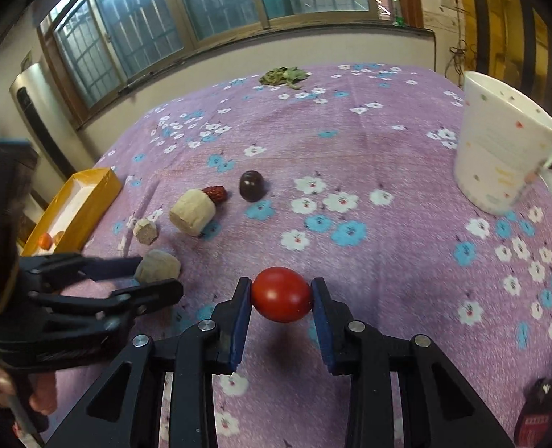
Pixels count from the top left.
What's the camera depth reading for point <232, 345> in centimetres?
7.0

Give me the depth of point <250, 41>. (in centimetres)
87.4

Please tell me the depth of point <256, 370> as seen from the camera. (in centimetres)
11.3

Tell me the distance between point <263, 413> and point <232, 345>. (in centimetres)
7.1

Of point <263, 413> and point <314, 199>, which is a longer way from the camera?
point <314, 199>

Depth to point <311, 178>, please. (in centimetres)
20.1

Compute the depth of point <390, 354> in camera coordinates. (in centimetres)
6.2

